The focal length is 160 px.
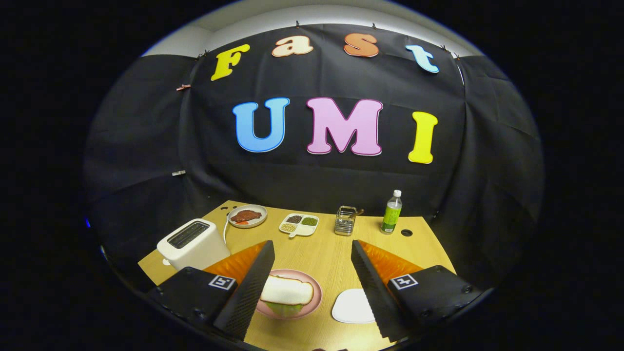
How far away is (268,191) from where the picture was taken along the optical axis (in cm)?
85.9

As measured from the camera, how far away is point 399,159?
27.50 inches

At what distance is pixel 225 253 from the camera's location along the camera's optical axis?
1.341ft

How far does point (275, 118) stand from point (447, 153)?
936mm

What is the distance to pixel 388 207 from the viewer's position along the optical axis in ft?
1.863

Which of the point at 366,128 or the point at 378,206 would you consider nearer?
the point at 366,128

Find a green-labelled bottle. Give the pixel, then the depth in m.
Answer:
(391, 213), 0.559 m

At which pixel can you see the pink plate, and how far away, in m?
(316, 288), 0.334 m

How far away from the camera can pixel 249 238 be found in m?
0.572

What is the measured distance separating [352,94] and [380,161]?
389 millimetres

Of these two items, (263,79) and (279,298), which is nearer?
(279,298)

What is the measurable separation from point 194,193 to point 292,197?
0.755m

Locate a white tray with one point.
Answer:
(352,308)

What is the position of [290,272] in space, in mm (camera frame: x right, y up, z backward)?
(-75, -299, -387)

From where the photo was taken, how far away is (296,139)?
739 mm

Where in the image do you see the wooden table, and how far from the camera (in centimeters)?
[321,251], 51.8 centimeters

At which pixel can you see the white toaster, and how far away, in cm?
(193, 243), 28.9 cm

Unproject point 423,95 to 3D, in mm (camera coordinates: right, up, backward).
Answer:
(547, 507, -559)

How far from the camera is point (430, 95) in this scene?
551mm

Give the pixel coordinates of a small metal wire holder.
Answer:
[345,221]

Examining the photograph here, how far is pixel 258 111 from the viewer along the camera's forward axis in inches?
28.08

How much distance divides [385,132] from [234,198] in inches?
38.04

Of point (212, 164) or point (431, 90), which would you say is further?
point (212, 164)
